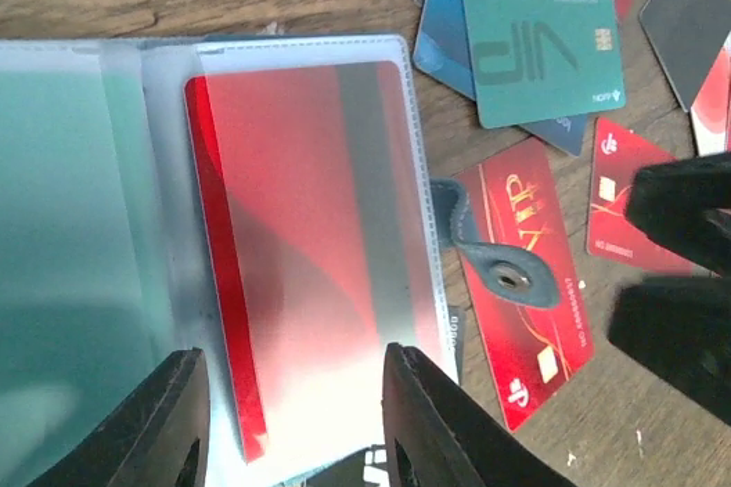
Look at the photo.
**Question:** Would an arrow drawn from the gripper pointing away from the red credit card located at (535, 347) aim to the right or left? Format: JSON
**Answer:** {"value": "left"}

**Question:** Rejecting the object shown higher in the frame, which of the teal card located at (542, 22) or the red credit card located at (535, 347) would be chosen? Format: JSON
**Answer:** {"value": "the red credit card"}

